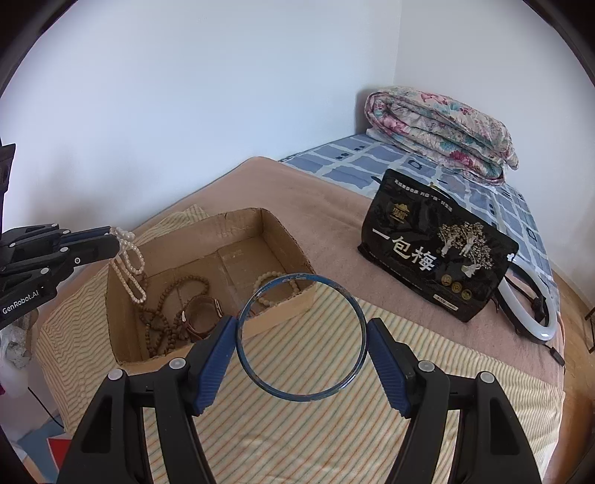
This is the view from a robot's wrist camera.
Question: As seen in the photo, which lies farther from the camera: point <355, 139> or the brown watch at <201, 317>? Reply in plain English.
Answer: My answer is point <355, 139>.

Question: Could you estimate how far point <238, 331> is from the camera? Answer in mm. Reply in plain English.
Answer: Looks like 114 mm.

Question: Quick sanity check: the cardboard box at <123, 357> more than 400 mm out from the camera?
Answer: No.

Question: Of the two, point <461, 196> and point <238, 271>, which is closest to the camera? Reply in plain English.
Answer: Point <238, 271>, by the look of it.

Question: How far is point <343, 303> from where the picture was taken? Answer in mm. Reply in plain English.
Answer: That's 310 mm.

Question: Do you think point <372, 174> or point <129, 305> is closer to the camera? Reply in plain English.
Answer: Point <129, 305> is closer to the camera.

